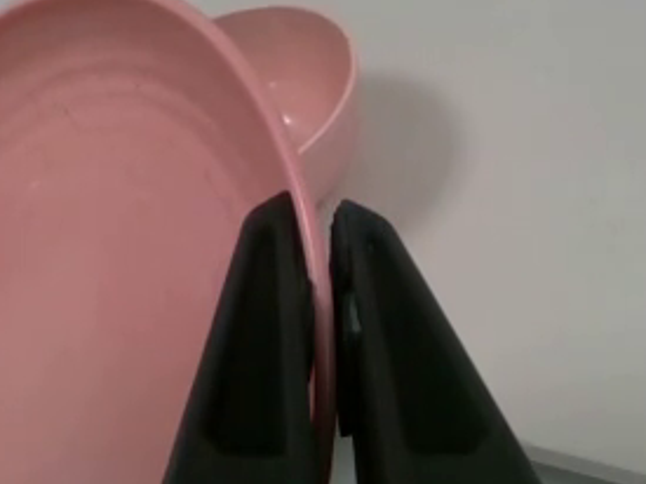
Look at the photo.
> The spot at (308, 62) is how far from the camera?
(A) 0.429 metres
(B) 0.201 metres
A
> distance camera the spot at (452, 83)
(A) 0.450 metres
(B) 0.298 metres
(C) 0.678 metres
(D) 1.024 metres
A
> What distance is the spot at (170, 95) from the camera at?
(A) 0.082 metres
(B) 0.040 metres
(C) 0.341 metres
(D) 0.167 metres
D
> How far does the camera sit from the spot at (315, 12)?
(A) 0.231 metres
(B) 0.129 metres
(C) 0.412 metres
C
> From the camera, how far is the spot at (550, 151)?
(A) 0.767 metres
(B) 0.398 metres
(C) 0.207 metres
B
